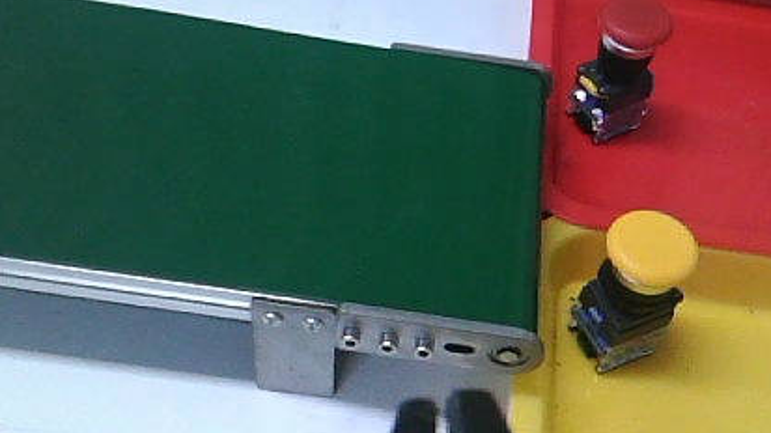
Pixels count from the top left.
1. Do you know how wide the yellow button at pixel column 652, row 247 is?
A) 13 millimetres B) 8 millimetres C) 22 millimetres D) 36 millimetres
D
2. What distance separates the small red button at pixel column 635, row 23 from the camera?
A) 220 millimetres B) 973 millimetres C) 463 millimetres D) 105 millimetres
C
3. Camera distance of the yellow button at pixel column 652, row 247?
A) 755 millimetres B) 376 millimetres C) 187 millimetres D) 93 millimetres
B
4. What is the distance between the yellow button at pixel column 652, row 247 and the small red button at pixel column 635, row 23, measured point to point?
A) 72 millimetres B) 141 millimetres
B
